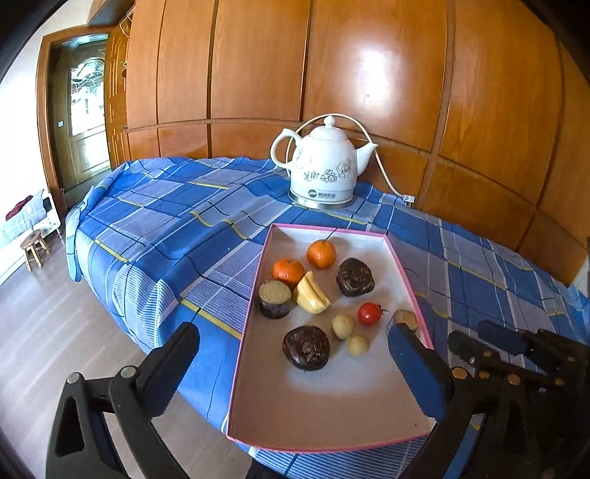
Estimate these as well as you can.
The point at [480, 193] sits 44.6 cm from the camera.
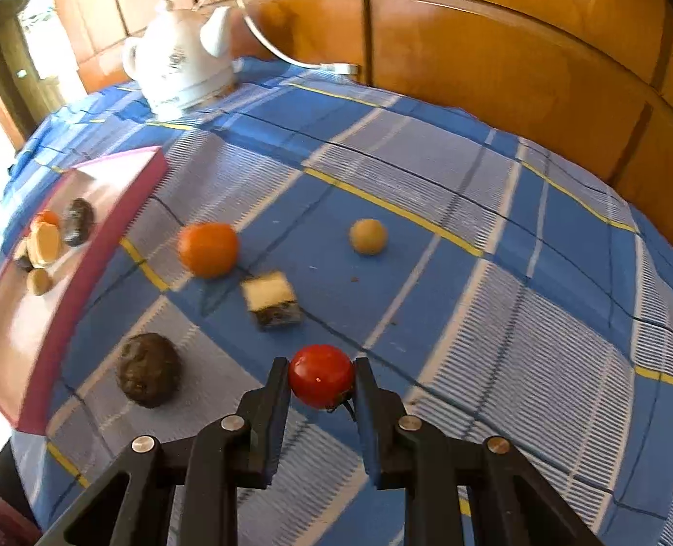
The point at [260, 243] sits 21.5 cm from the camera.
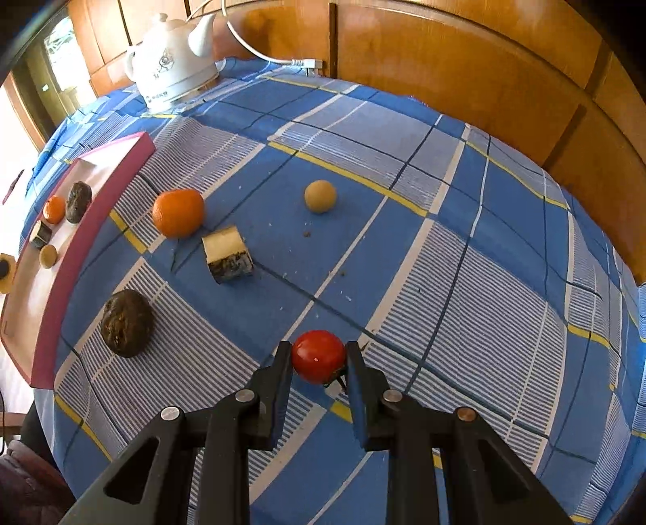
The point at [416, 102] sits 26.6 cm from the camera.
